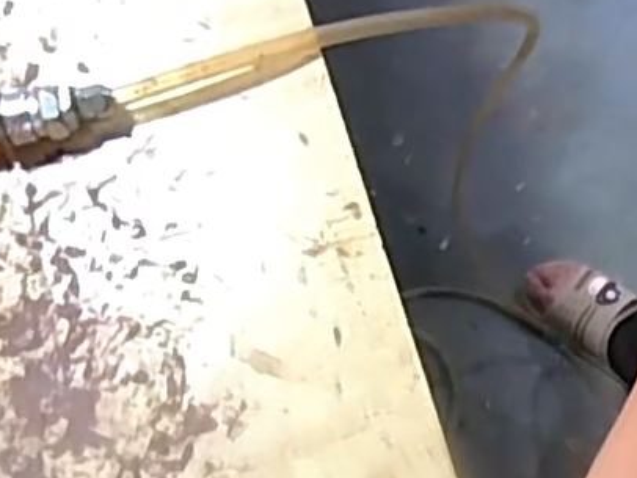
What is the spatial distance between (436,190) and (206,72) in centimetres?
98.3

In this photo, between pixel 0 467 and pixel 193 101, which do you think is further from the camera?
pixel 193 101

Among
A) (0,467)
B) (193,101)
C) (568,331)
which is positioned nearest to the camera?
(0,467)

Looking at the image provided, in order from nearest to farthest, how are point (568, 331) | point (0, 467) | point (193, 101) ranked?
point (0, 467)
point (193, 101)
point (568, 331)

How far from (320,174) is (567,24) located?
1225 millimetres

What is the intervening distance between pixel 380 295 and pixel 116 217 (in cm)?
11.9

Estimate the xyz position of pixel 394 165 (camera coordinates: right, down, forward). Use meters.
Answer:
(0.113, -0.108, 1.383)

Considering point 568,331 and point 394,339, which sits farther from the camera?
point 568,331

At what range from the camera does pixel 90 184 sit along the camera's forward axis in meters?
0.420

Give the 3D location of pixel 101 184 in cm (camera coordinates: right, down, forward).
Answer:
(-9.4, -2.3, 42.0)

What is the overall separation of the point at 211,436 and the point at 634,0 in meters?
1.285

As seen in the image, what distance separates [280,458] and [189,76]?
0.170 metres

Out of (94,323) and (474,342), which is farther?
(474,342)

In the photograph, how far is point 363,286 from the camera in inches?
15.58

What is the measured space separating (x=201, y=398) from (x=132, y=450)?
0.034 metres

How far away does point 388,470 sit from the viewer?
0.371 meters

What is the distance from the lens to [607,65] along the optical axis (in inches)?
55.47

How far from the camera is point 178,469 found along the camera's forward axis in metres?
0.379

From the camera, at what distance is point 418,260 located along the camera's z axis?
54.10 inches

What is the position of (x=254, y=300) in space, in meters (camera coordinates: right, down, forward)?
(-0.027, 0.026, 0.397)

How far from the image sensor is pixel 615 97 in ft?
4.579

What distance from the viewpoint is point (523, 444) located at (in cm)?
124.4

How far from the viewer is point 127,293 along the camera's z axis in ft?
1.323
